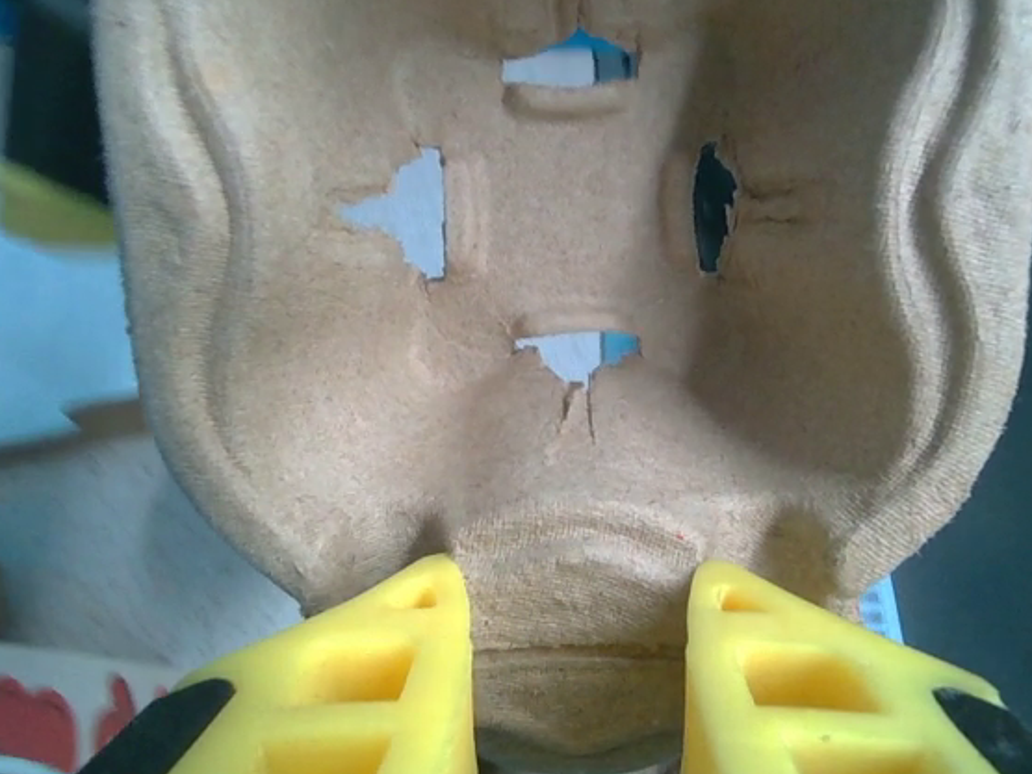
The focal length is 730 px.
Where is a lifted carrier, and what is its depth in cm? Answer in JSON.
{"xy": [570, 232], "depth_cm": 12.4}
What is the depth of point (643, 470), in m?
0.096
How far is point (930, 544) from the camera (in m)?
0.452
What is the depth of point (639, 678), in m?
0.088
